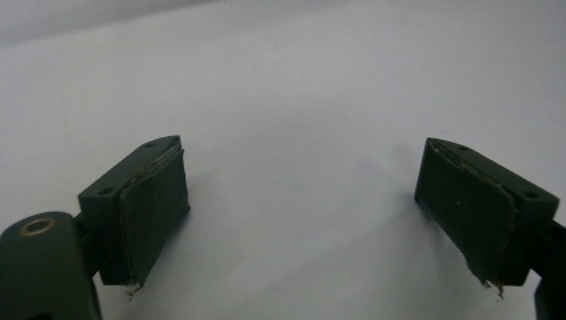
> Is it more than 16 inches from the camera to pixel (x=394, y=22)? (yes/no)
no
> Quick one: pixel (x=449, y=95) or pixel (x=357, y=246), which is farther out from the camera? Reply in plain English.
The farther one is pixel (x=449, y=95).
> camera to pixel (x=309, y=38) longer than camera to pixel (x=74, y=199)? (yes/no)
yes
